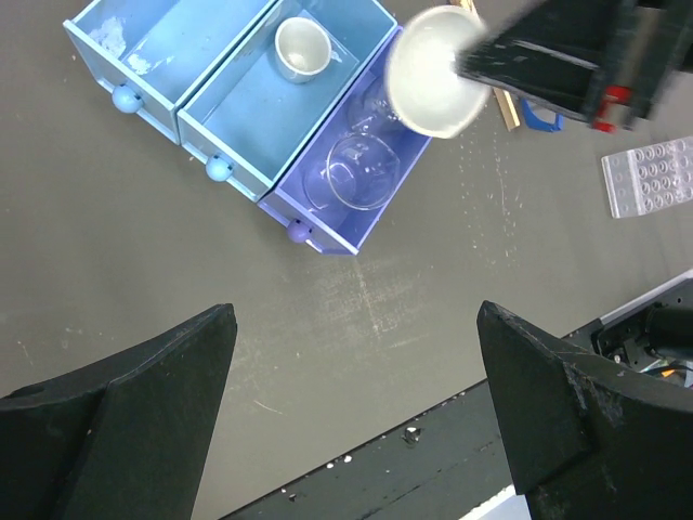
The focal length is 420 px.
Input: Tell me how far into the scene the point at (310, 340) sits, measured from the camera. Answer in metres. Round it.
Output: 0.37 m.
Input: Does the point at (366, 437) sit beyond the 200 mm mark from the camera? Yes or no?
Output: Yes.
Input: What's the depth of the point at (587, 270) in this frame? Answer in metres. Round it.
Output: 0.49 m.
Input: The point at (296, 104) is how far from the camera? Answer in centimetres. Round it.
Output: 37 cm.
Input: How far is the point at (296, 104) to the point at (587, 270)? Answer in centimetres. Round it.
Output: 38 cm.
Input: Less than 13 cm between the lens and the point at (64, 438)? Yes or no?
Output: Yes.
